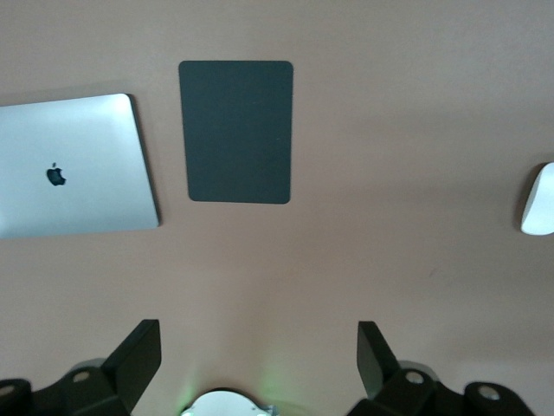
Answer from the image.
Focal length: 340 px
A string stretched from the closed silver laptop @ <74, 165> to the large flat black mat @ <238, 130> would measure 0.27 m.
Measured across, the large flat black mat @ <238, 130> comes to 0.16 m.
